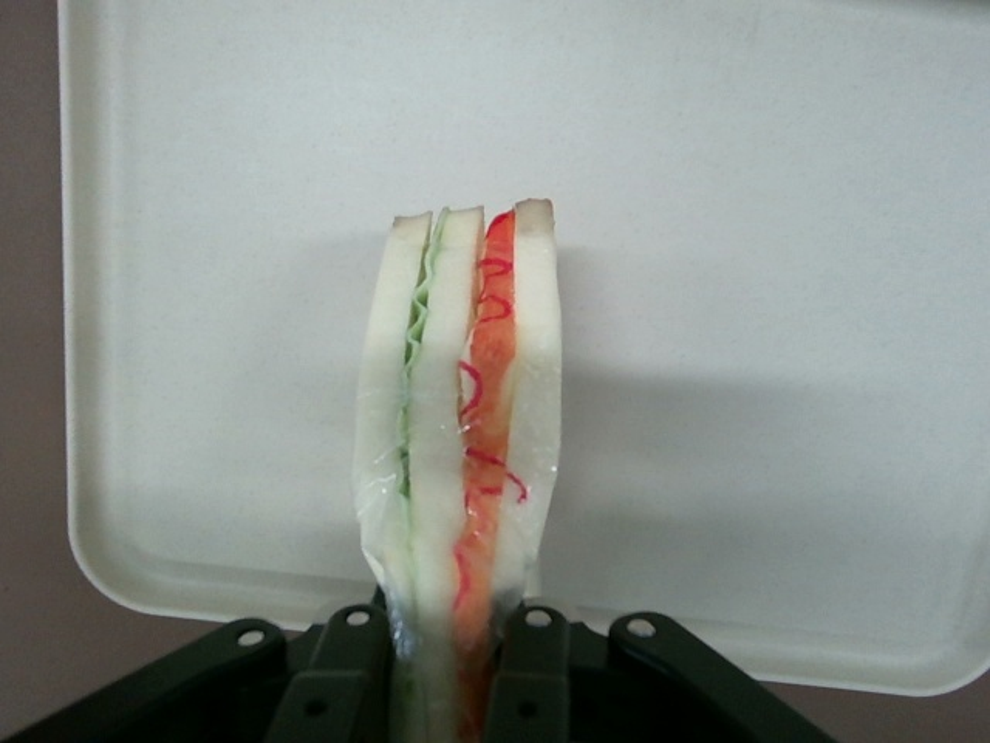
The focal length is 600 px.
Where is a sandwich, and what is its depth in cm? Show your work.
Position in the image: (460, 451)
Opposite edges: (353, 471), (556, 471)
Apparent size = 556 - 353 = 203 px
True size ≈ 4.4 cm
Depth = focal length · true size / apparent size = 600 · 4.4 / 203 = 13.0 cm
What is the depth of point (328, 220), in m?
0.220
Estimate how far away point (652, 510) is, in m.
0.241
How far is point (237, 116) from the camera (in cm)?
21.3
